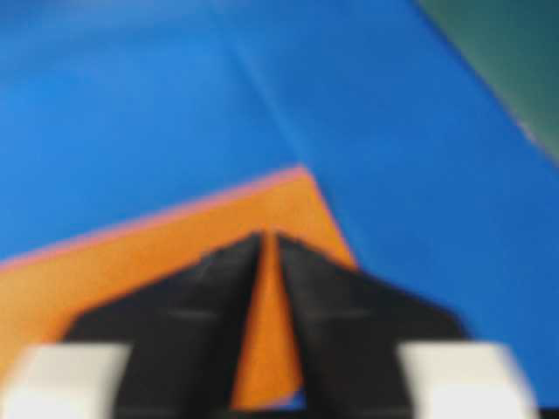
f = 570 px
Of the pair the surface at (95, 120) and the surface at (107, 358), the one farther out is the surface at (95, 120).
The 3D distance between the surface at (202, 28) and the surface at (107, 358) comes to 472 millimetres.
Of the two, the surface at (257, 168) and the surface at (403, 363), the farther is the surface at (257, 168).
